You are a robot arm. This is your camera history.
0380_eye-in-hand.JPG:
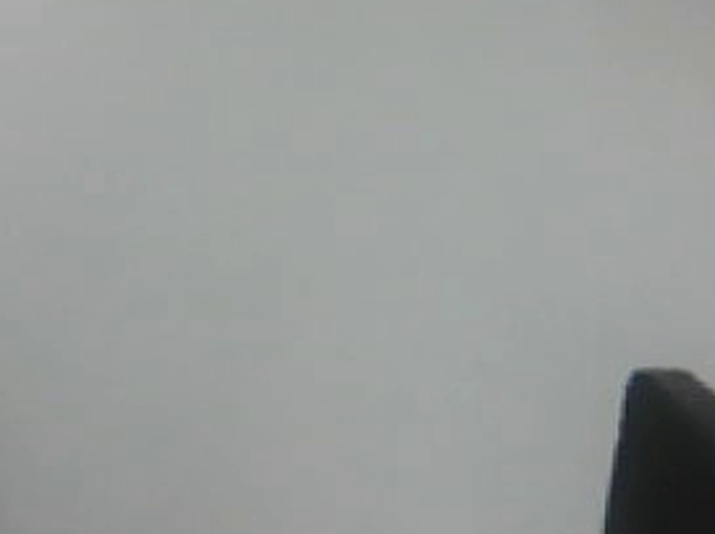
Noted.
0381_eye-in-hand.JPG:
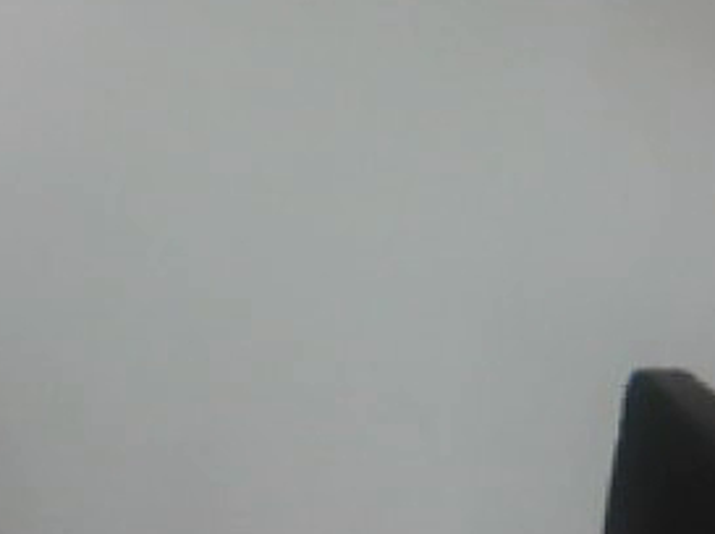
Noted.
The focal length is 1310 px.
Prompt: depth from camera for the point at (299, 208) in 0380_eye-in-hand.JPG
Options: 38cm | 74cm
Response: 38cm

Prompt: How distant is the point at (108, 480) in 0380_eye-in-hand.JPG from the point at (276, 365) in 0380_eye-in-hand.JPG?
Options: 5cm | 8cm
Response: 5cm

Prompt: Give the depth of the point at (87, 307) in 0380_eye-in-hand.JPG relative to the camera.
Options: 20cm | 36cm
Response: 36cm

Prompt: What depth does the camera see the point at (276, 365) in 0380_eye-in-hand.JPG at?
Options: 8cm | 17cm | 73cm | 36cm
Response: 36cm

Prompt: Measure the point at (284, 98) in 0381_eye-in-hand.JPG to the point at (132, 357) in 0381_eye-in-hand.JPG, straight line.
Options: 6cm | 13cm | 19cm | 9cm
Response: 9cm

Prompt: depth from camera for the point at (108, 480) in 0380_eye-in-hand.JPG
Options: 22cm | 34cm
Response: 34cm

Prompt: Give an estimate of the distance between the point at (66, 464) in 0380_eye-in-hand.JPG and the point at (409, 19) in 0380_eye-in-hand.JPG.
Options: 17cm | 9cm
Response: 17cm

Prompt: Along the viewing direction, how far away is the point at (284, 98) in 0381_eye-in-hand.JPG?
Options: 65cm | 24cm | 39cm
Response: 39cm

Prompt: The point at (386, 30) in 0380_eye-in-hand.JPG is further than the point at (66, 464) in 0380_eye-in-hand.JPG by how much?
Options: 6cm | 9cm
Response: 6cm

